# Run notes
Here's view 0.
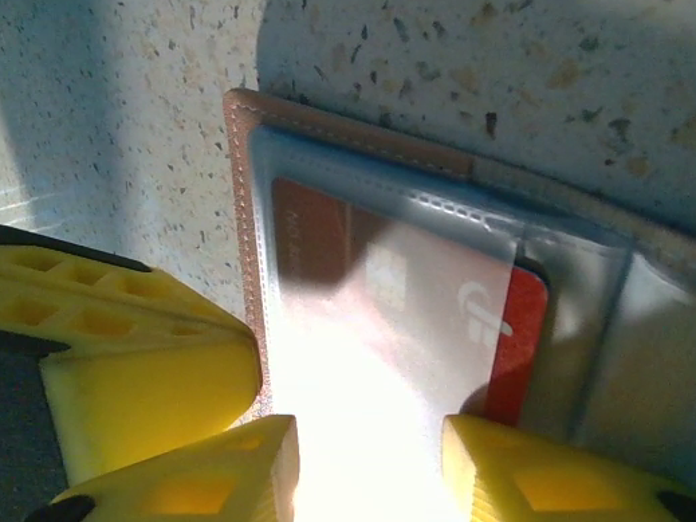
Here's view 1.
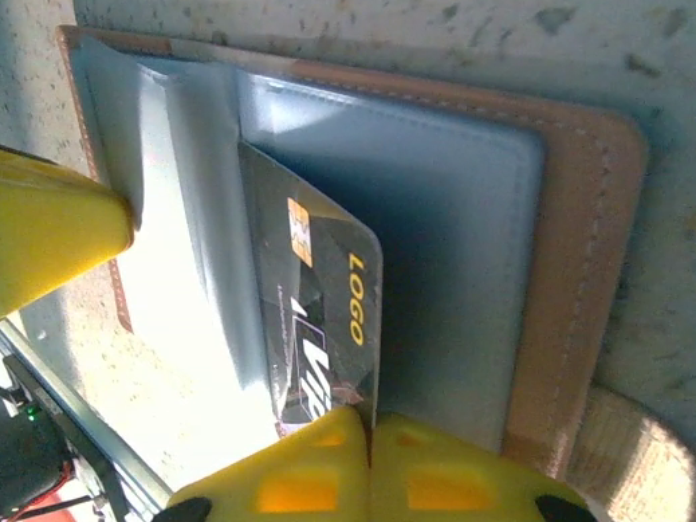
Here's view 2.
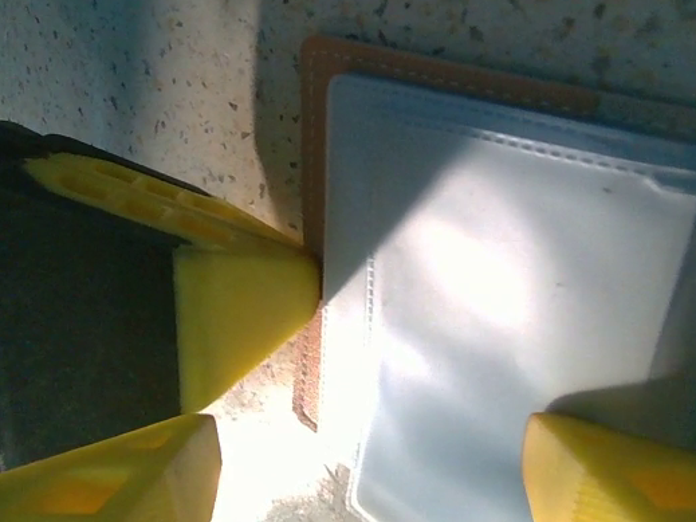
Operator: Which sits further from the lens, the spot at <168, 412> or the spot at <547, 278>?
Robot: The spot at <168, 412>
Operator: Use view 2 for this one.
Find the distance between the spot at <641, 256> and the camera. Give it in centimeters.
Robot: Approx. 6.8 centimetres
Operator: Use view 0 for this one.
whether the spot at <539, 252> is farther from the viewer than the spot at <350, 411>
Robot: No
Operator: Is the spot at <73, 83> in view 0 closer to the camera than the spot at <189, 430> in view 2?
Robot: No
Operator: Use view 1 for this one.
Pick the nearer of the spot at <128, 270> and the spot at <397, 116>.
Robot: The spot at <397, 116>
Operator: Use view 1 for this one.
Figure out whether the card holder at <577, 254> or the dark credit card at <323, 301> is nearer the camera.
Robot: The card holder
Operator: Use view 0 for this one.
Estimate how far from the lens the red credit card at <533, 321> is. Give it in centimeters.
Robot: Approx. 7.3 centimetres
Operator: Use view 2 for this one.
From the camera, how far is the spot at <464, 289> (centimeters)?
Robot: Approx. 9.0 centimetres
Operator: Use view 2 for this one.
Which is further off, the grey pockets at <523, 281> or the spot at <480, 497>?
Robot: The spot at <480, 497>
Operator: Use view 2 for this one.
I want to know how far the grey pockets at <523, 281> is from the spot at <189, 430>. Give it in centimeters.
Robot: Approx. 5.8 centimetres
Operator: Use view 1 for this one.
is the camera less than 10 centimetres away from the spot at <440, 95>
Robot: Yes
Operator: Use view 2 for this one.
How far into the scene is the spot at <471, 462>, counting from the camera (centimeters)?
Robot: Approx. 10.4 centimetres
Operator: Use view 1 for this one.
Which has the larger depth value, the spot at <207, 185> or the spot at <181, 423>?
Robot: The spot at <181, 423>
